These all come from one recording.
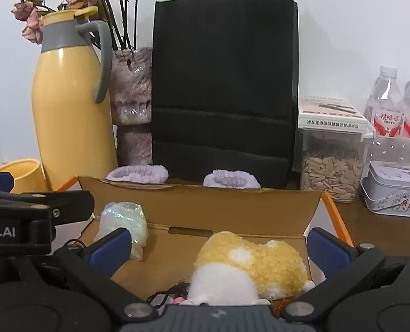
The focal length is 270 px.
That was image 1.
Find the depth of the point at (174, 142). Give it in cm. The point at (174, 142) sits 50.3 cm from the camera.
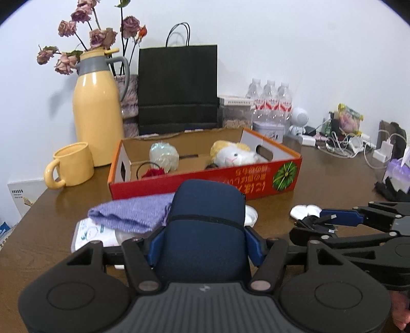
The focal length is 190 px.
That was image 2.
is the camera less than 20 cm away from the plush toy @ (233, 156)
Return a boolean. False
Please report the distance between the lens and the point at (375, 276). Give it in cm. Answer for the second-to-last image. The point at (375, 276) lies at roughly 7.3 cm from the camera.
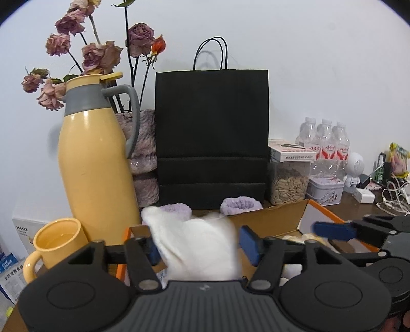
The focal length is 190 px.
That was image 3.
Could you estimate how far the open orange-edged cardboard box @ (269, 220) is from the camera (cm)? The open orange-edged cardboard box @ (269, 220) appears at a camera distance of 32.0 cm.
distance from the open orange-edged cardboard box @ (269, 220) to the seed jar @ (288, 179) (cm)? The segment joining the open orange-edged cardboard box @ (269, 220) and the seed jar @ (288, 179) has a length of 16.4 cm.
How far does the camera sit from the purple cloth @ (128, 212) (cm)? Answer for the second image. The z-distance from the camera to the purple cloth @ (128, 212) is 17.9 cm.
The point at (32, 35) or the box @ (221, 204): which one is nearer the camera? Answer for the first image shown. Between the box @ (221, 204) and the point at (32, 35), the nearer to the camera turns out to be the box @ (221, 204).
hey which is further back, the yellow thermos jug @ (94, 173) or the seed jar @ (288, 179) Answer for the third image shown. For the yellow thermos jug @ (94, 173) versus the seed jar @ (288, 179), the deeper object is the seed jar.
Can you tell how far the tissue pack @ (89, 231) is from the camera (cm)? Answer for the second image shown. The tissue pack @ (89, 231) appears at a camera distance of 18.5 cm.
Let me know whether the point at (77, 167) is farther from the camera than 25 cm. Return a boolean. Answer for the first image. True
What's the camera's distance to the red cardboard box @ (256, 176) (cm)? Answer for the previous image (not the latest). Relative to the camera, the red cardboard box @ (256, 176) sits at a depth of 30.0 cm.
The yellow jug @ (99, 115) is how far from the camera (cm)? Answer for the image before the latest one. In camera coordinates, the yellow jug @ (99, 115) has a depth of 39.6 cm.
